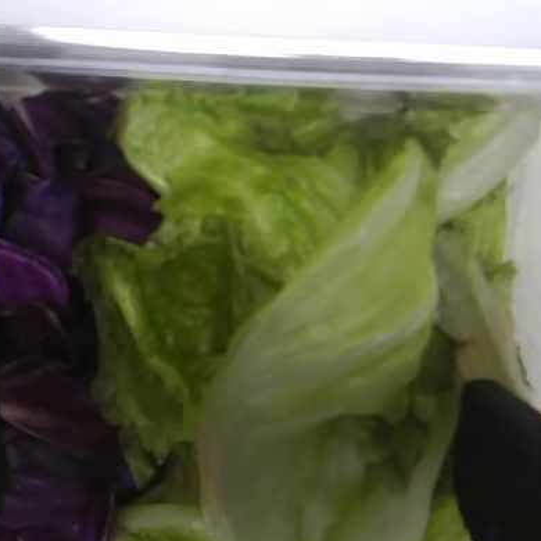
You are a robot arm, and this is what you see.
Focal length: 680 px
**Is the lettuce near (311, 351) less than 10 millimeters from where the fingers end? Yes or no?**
no

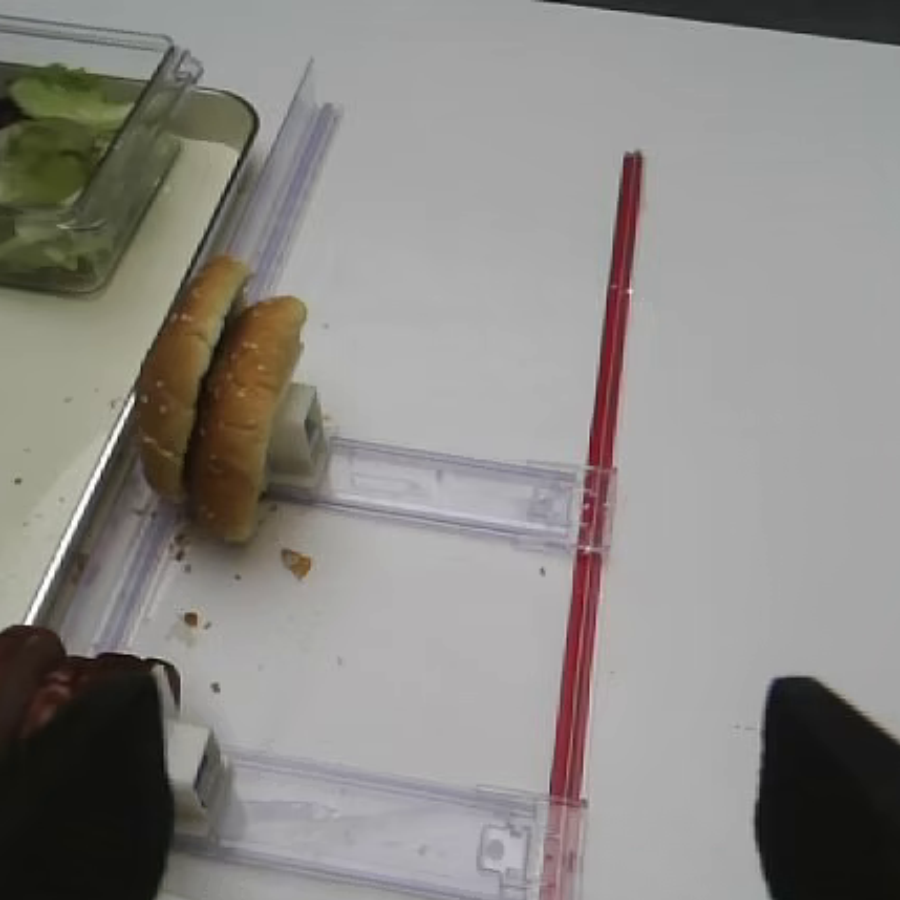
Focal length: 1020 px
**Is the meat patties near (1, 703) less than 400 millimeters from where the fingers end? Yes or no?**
yes

